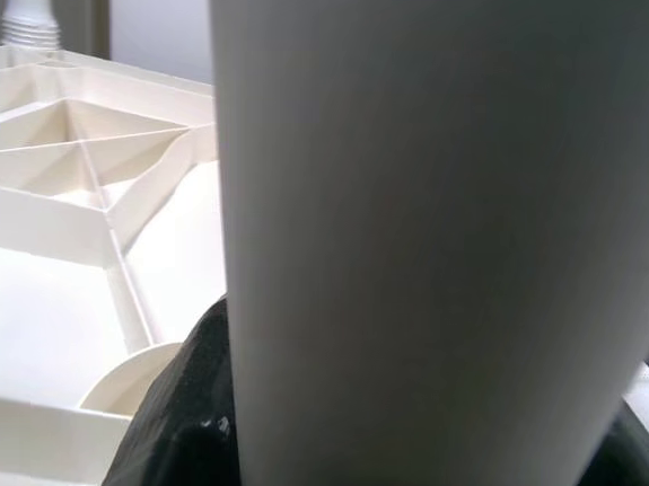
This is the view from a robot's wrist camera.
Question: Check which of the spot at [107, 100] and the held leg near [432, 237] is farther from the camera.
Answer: The more distant is the spot at [107, 100].

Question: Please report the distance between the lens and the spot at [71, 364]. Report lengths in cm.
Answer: It's about 17.8cm away.

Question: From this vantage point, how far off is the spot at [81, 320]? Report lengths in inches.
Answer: Its depth is about 8.0in.

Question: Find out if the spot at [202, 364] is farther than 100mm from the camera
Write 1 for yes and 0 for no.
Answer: 0

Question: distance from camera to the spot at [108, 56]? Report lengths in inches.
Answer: Its depth is about 22.0in.

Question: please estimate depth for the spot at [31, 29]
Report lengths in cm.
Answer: It's roughly 44.2cm from the lens.

